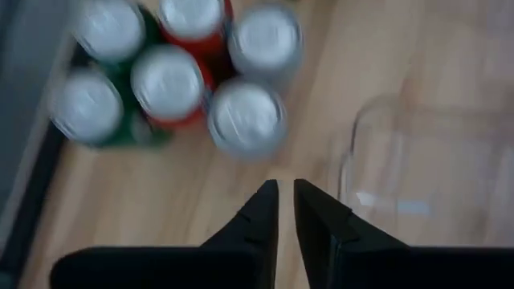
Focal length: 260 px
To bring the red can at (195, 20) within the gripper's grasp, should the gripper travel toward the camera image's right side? no
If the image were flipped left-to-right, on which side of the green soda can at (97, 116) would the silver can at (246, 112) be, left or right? left
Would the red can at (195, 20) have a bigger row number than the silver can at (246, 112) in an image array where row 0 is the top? no
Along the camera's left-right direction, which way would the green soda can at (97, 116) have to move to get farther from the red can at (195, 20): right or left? left
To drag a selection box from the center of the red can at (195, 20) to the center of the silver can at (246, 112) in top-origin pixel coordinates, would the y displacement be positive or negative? positive
